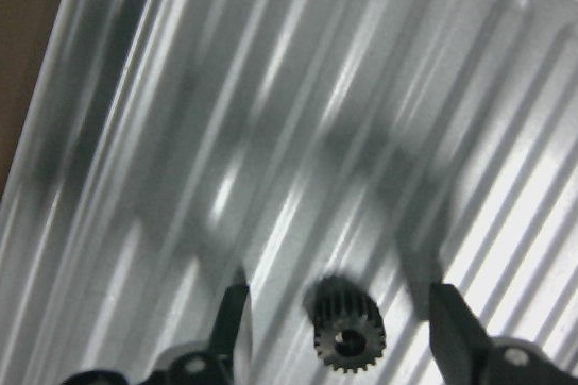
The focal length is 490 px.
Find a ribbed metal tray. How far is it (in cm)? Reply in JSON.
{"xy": [370, 80], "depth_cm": 14.2}
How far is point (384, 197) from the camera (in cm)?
15.0
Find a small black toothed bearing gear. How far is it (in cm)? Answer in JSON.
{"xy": [346, 319], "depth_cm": 14.6}
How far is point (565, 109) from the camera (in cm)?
14.6
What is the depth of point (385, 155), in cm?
14.7
